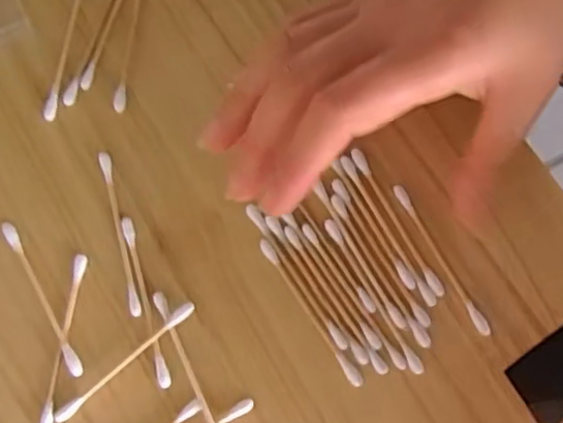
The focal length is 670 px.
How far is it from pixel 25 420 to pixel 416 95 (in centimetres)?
20.0

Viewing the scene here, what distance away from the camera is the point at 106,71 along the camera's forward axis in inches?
11.59

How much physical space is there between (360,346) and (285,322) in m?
0.03

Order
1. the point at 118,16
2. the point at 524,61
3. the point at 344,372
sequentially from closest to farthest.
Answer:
the point at 524,61 < the point at 344,372 < the point at 118,16

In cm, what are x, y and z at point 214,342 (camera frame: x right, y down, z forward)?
(-2.8, 5.4, 27.5)

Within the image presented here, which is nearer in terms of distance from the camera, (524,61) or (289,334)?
(524,61)

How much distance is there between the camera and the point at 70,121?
29.1cm

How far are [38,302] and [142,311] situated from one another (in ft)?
0.14

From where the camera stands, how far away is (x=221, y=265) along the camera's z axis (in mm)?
282

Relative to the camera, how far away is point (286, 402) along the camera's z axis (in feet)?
0.90

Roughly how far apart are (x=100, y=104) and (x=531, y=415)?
0.22 metres

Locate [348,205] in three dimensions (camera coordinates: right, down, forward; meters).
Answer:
(0.028, -0.003, 0.283)

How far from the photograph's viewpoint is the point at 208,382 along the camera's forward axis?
0.27 metres

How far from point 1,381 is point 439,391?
0.18 m

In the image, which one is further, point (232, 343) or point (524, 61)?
point (232, 343)

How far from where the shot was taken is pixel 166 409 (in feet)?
0.89

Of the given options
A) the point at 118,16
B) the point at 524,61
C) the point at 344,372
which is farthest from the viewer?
the point at 118,16

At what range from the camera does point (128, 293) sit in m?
0.28

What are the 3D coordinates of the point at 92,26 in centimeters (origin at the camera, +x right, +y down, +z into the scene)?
(-8.5, -8.3, 29.8)

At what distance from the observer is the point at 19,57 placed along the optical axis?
0.30 metres

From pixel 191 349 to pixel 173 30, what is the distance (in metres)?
0.14

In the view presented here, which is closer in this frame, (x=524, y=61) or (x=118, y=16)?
(x=524, y=61)

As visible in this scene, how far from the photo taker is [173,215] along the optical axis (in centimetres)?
28.4
